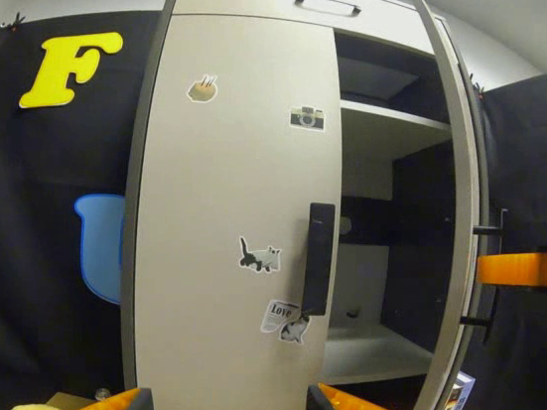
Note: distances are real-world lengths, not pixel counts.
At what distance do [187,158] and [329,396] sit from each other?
0.335 metres

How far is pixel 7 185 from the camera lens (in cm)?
63.8

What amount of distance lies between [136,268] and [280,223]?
0.190 meters

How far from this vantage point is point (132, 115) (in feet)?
2.439

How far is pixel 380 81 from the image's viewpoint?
64.3cm

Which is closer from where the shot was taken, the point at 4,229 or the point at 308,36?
the point at 308,36

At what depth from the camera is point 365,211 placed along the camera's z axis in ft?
2.435

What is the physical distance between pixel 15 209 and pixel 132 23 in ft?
2.362

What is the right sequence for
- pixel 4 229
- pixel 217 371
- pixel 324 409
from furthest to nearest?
pixel 4 229 > pixel 217 371 > pixel 324 409

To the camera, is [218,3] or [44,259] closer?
[218,3]

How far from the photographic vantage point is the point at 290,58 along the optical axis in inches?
16.56

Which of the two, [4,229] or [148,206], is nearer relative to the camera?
[148,206]

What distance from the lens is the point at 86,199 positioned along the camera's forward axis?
696 mm

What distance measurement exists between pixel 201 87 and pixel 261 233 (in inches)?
9.18

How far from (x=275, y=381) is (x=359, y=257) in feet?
1.413

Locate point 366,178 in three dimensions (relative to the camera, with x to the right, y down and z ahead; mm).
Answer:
(228, -77, 751)

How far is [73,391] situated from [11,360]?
22.5 centimetres

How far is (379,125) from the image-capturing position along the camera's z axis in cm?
52.7

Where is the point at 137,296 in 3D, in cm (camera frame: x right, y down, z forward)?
(-16.8, 12.7, 35.2)

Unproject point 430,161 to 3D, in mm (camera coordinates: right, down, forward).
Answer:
(323, -109, 593)

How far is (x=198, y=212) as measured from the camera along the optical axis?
375mm

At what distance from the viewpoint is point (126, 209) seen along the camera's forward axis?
360 mm

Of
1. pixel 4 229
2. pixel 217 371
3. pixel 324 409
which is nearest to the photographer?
pixel 324 409
